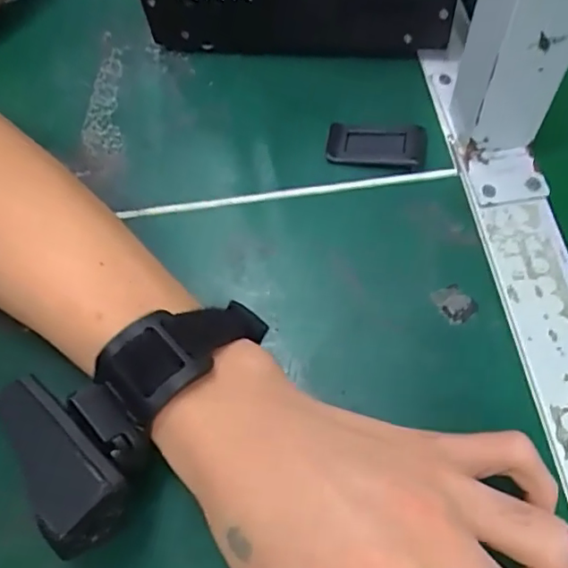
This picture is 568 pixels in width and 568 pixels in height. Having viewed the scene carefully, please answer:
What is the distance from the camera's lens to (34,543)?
230mm

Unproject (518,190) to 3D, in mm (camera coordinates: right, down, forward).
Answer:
(127, -50, 297)

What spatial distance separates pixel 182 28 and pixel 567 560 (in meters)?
0.34

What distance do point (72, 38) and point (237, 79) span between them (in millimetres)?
118

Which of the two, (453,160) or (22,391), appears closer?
(22,391)

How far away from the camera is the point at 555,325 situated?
0.26 m

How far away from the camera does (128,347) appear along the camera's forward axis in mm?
217

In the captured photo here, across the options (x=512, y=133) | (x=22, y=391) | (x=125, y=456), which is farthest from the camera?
(x=512, y=133)

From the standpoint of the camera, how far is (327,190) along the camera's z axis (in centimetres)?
30.8

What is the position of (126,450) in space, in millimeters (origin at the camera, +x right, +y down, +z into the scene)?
(-59, 63, 213)

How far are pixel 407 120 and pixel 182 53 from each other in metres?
0.15

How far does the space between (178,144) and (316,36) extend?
10.9 cm

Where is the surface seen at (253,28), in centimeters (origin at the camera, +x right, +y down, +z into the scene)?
(-1.8, -15.5, 34.6)

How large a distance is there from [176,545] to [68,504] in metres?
0.05

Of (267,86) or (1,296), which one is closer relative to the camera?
(1,296)

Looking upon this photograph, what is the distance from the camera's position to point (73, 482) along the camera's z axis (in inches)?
7.93

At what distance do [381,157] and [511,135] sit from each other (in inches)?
2.77

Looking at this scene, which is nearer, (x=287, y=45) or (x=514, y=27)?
(x=514, y=27)

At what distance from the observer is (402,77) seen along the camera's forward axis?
0.34m

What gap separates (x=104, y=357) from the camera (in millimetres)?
223

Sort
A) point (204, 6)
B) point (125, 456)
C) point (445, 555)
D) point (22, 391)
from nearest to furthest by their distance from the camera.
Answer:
point (445, 555), point (125, 456), point (22, 391), point (204, 6)

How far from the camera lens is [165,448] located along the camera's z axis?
0.21 meters

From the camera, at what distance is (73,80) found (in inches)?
14.42
